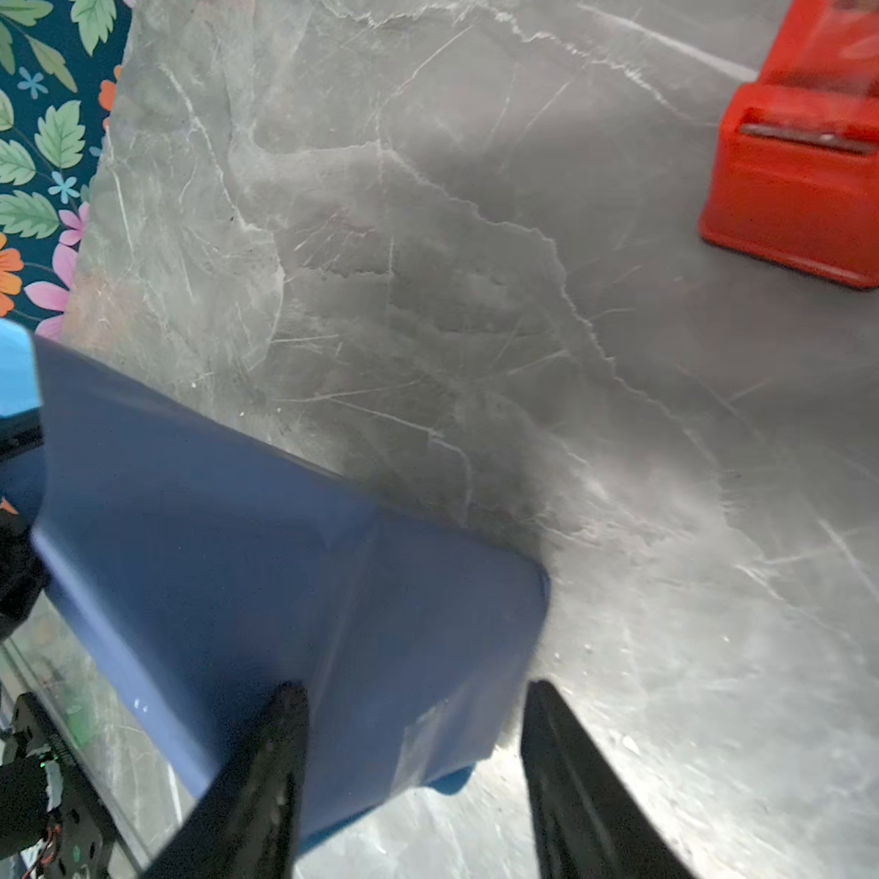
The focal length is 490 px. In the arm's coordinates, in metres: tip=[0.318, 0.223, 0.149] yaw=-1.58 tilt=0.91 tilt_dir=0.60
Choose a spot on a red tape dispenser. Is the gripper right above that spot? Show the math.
Red tape dispenser: pixel (863, 152)
Where the gripper would land: (600, 623)
Error right in the picture ~ 0.093 m
Error up in the picture ~ 0.117 m
Picture right, in the arm's axes = (cos(yaw), sin(yaw)) = (cos(-1.58), sin(-1.58)) = (-0.009, -1.000)
Picture up, in the arm's axes = (-sin(yaw), cos(yaw)) = (1.000, -0.009)
Move = error right * picture right + error up * picture up = 0.093 * (-0.009, -1.000) + 0.117 * (1.000, -0.009) = (0.116, -0.094) m
Goal = tip + move = (0.318, 0.223) + (0.116, -0.094) = (0.434, 0.129) m
Distance to move = sqrt(0.116**2 + (-0.094)**2) = 0.149 m
Lined up (within 0.02 m)? 0.149 >= 0.02, so no
